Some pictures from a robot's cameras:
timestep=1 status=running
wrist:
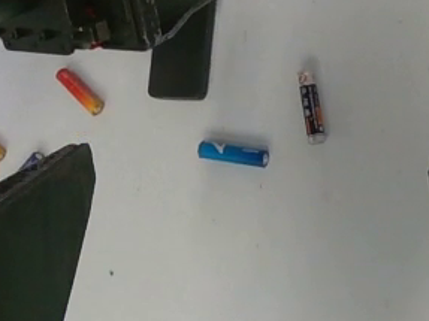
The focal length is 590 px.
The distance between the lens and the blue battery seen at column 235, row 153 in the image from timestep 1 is thirty-four centimetres.
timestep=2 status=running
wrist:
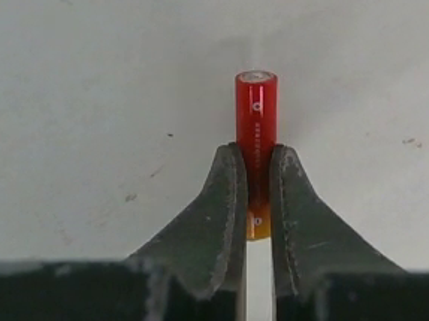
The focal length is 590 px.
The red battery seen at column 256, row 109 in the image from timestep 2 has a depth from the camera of fourteen centimetres.
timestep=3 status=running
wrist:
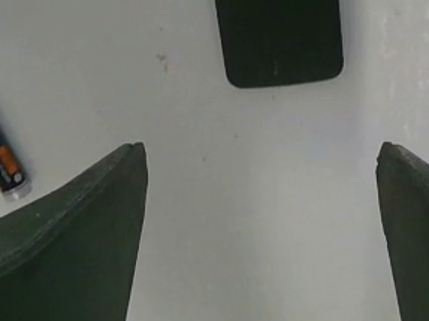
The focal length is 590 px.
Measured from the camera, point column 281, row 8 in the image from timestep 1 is thirty-four centimetres away.
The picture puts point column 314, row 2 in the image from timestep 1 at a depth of thirty-three centimetres.
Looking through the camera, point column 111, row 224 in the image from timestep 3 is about twelve centimetres away.
